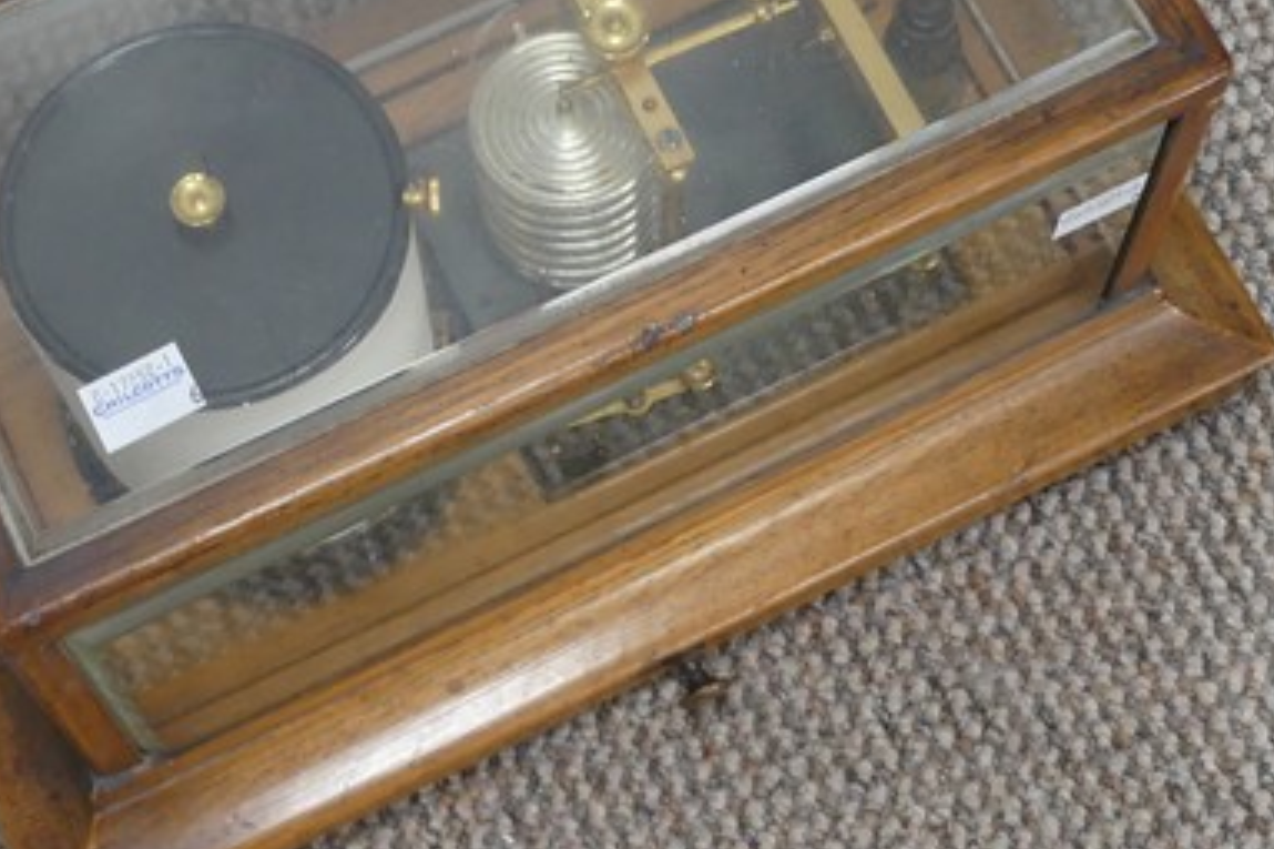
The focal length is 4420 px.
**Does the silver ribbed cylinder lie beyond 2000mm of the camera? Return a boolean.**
False

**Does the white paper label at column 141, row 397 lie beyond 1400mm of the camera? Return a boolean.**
False

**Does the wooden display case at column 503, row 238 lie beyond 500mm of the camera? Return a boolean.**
True

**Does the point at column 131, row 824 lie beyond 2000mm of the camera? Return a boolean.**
False

